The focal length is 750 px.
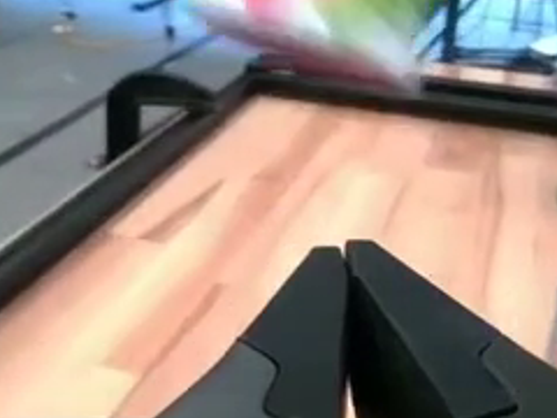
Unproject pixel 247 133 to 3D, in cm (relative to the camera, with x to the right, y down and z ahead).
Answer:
(-2.8, -6.7, 65.5)

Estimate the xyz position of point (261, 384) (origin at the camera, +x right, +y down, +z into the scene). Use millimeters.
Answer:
(-2, 15, 66)

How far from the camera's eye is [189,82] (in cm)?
64.1

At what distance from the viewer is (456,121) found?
698 mm

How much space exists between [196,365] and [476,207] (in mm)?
258

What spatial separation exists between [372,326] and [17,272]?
37.5cm

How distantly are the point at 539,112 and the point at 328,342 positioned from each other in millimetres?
653

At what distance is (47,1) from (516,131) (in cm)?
461.1

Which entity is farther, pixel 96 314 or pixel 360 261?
pixel 96 314

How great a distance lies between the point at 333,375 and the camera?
0.068 m

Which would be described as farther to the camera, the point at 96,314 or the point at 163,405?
the point at 96,314

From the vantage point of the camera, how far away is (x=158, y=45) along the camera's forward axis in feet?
13.184

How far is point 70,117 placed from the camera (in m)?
3.067

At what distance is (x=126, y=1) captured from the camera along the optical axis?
4871 mm

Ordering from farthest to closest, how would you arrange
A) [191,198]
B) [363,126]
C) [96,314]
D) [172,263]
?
[363,126] → [191,198] → [172,263] → [96,314]

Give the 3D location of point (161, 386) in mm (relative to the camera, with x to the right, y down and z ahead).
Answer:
(-56, 83, 364)

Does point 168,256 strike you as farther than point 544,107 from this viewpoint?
No

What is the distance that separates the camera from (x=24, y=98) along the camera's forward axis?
3.211 metres

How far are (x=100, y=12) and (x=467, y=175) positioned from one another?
4.319 meters

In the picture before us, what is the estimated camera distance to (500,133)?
677 mm

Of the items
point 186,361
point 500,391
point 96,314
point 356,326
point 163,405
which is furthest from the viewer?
point 96,314

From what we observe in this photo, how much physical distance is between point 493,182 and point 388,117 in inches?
5.93

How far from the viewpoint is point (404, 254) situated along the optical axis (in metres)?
0.482
